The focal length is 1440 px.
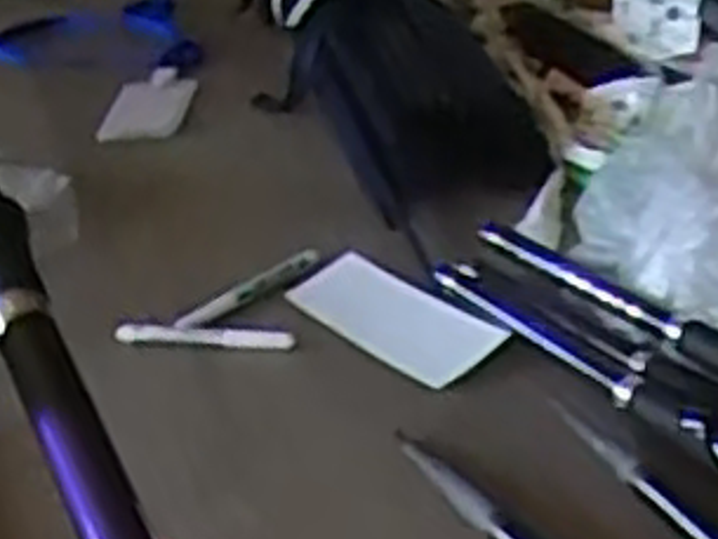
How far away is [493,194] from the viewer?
3.523 ft

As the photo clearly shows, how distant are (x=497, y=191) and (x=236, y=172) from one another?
0.795ft

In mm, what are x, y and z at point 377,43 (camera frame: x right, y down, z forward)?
(16, -190, 1214)

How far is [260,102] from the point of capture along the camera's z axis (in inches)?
51.25

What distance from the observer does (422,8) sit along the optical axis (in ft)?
4.103

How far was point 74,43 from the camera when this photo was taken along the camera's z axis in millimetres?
1484

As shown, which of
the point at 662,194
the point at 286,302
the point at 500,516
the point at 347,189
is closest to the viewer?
the point at 500,516

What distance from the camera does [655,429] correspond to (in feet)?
2.580

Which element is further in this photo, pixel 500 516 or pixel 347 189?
pixel 347 189

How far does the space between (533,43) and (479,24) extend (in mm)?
100

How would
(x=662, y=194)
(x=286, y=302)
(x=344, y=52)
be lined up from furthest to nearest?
1. (x=344, y=52)
2. (x=286, y=302)
3. (x=662, y=194)

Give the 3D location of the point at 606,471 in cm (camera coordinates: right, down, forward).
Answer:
(13.2, 10.8, 76.4)

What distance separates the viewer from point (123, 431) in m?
0.875

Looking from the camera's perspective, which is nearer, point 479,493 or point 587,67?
point 479,493

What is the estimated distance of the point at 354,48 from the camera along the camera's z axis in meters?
1.217

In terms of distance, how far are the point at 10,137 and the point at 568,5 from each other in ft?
1.743

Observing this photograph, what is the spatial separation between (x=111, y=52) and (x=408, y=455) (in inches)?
29.40

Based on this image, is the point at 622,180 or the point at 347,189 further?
the point at 347,189

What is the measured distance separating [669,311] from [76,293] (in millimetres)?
430

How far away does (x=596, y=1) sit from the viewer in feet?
4.320

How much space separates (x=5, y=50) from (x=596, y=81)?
0.609 meters

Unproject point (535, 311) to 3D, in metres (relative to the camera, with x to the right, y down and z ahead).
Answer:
(0.111, 0.027, 0.902)

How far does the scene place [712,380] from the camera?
0.806 metres
